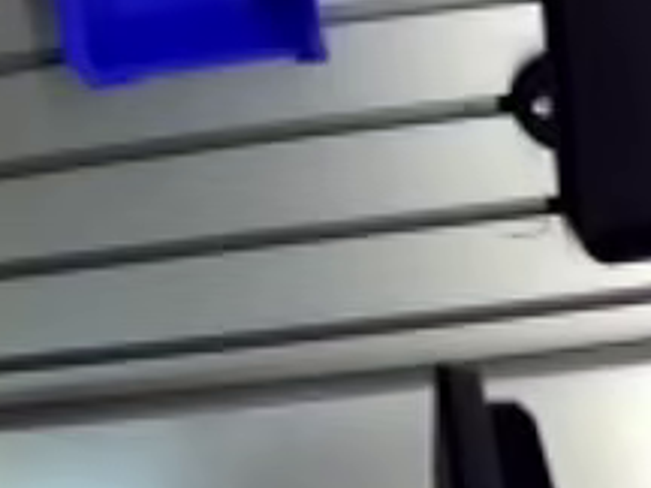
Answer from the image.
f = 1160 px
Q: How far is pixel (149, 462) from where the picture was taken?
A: I'd estimate 57.4 cm.
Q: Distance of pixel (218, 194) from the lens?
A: Maybe 53.6 cm.
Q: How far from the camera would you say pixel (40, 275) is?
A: Somewhere near 55.4 cm.
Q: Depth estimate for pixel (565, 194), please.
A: 52.2 cm.
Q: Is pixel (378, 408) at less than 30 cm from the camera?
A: No.
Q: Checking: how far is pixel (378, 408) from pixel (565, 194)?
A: Estimated: 13.7 cm.
